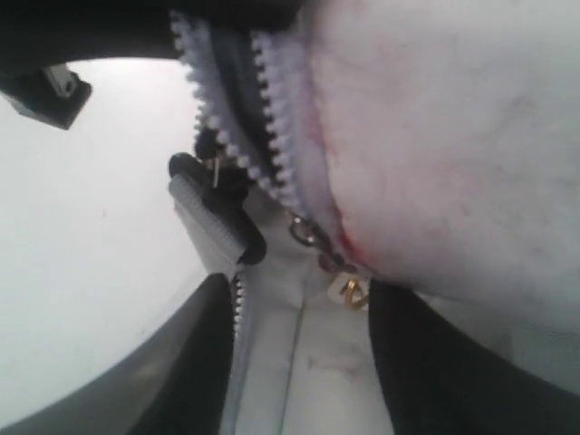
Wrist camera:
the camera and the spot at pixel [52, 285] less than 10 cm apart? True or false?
False
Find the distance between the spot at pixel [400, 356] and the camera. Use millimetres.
91 mm
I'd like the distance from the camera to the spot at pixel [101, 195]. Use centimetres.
32.6 cm
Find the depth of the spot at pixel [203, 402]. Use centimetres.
8.8 cm
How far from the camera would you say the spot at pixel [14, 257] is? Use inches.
13.3 in
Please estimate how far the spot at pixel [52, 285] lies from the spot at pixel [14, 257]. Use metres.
0.047 m
